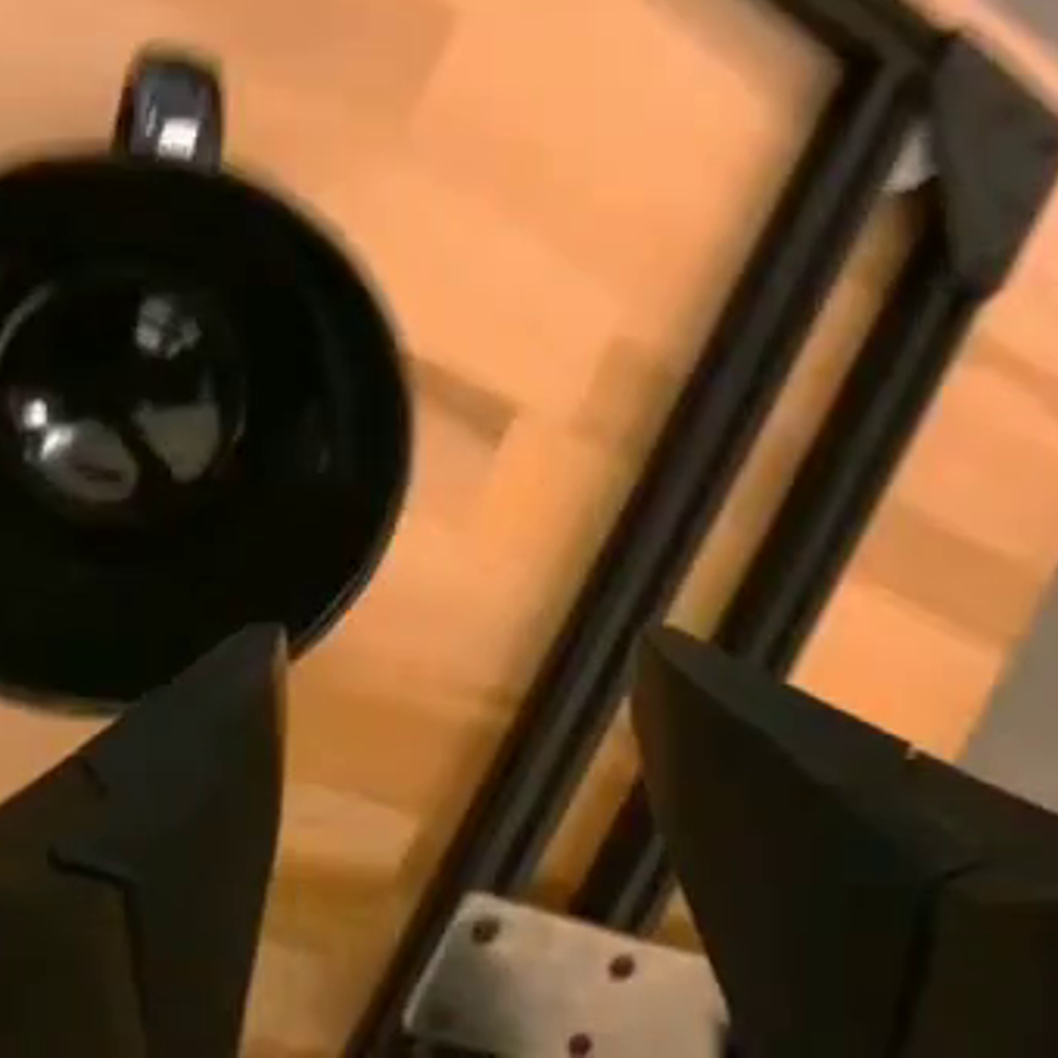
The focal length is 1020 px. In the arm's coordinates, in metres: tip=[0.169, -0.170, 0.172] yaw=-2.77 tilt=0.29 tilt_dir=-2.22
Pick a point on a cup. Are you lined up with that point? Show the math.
Cup: pixel (116, 430)
Where the gripper would land: (265, 432)
Gap right in the image ≈ -0.041 m
Gap up in the image ≈ 0.006 m
Image right, in the arm's axes = (cos(yaw), sin(yaw)) = (cos(-2.77), sin(-2.77)) = (-0.932, -0.363)
Image up, in the arm's axes = (-sin(yaw), cos(yaw)) = (0.363, -0.932)
Move = gap right * image right + gap up * image up = -0.041 * (-0.932, -0.363) + 0.006 * (0.363, -0.932) = (0.040, 0.009) m
Goal = tip + move = (0.169, -0.170) + (0.040, 0.009) = (0.209, -0.161) m
Distance to move = sqrt(0.040^2 + 0.009^2) = 0.041 m
Lined up (within 0.02 m)? 0.041 >= 0.02, so no
